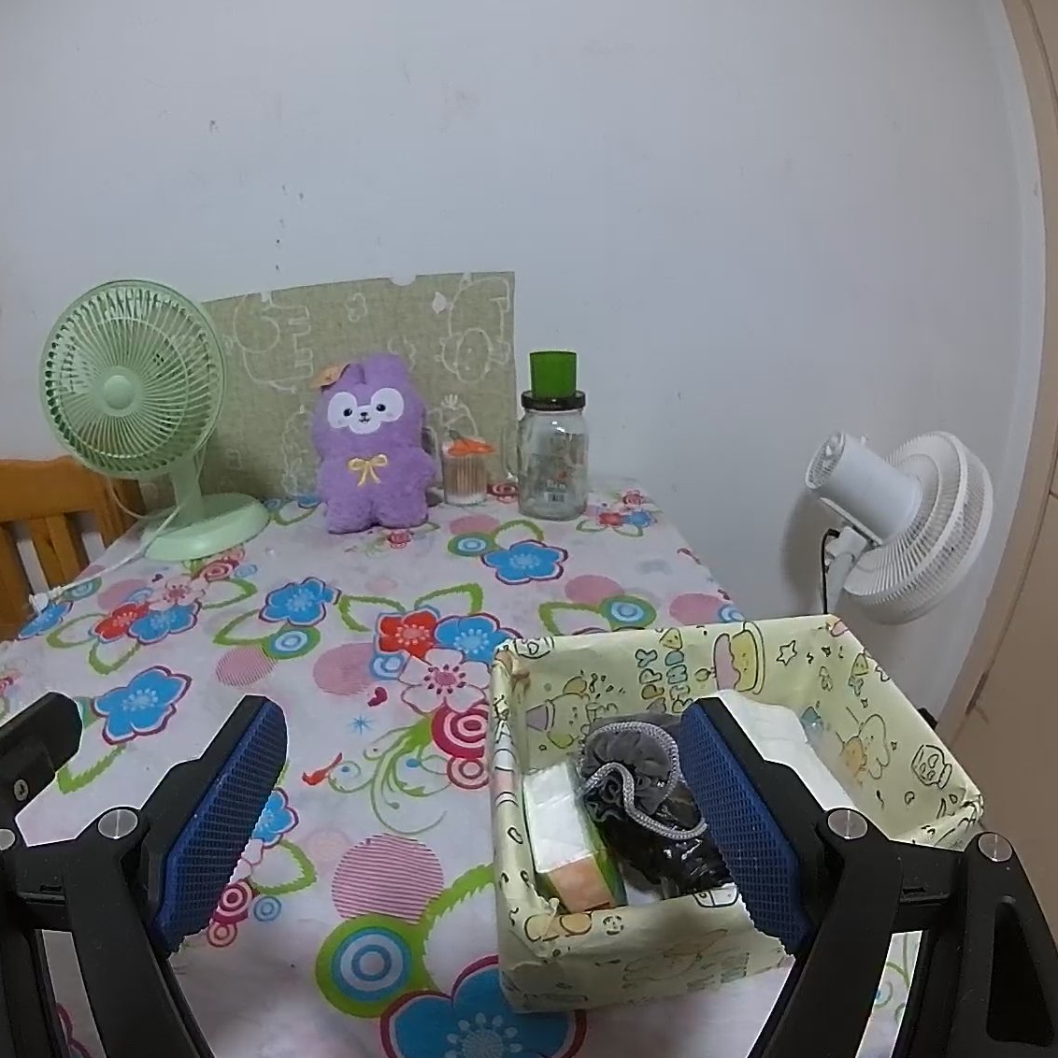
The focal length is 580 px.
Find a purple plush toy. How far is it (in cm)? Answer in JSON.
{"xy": [373, 445], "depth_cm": 62.8}
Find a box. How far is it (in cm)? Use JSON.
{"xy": [915, 723], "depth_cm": 19.6}
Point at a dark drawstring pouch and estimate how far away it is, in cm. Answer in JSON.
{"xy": [639, 797], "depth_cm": 20.4}
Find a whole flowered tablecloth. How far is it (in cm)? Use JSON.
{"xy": [335, 658], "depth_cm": 43.1}
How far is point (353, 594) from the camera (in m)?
0.518
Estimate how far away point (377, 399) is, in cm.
64.9
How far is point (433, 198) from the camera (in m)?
0.615
